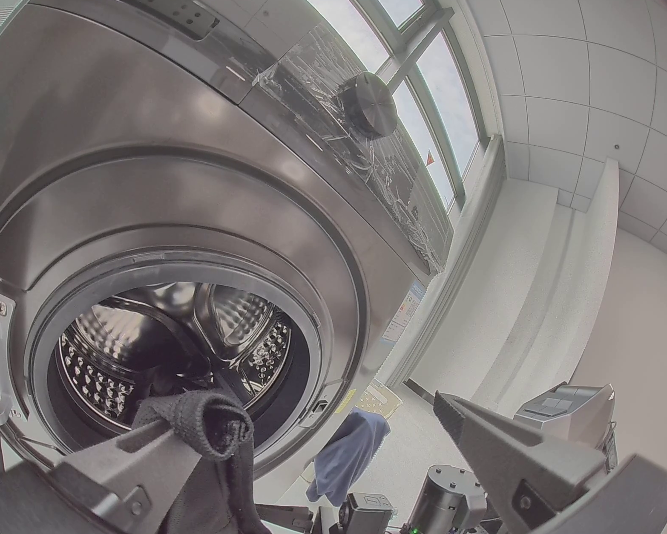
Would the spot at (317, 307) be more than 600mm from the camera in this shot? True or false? False.
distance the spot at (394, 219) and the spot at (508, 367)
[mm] 2539mm.
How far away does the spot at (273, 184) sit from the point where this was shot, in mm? 158mm.
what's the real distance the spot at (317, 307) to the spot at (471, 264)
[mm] 2515mm.
